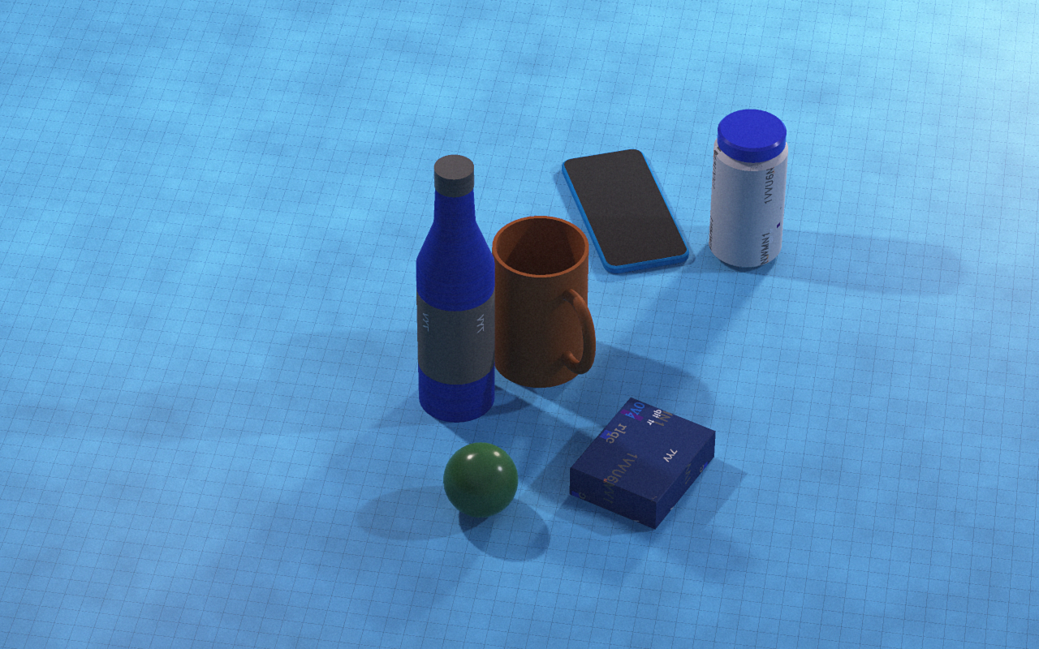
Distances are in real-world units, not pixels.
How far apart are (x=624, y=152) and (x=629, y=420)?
0.361 m

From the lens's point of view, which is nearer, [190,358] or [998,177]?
[190,358]

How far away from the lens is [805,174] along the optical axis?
286.9 cm

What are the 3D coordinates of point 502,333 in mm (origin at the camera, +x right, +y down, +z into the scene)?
(-13, 7, 2643)

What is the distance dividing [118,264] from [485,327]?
366 mm

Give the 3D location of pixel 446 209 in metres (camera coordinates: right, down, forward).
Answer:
(-0.055, -0.086, 2.512)

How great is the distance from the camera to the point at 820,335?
8.895ft

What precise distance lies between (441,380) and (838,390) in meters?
0.317

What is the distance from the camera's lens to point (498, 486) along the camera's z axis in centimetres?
251.7

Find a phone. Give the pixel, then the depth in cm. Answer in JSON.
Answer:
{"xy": [624, 211], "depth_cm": 281.7}

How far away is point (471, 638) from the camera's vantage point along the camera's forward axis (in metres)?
2.456

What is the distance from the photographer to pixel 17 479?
258.2 centimetres

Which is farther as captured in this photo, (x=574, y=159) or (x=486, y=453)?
(x=574, y=159)

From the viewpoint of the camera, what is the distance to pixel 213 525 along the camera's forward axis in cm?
254.4

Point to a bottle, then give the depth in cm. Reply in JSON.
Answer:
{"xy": [455, 303], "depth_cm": 255.1}

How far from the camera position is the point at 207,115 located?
9.606ft

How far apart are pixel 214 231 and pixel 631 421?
0.432 metres

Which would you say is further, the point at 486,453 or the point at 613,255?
the point at 613,255

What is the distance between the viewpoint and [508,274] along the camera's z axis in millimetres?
2598
